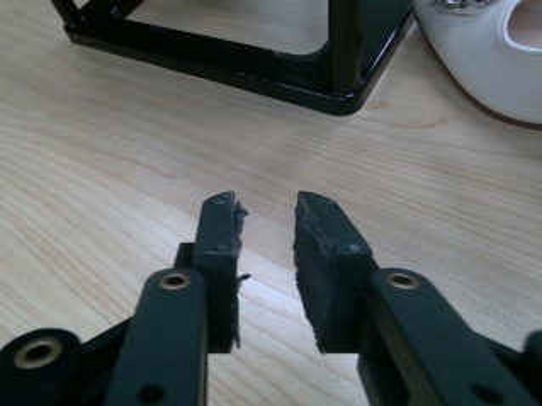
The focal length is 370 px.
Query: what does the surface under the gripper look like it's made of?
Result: light wood or wood laminate
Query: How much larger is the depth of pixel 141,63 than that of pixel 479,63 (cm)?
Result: Roughly 8.9 cm farther from the camera.
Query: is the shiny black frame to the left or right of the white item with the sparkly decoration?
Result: left
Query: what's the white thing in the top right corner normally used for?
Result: wearing on your foot
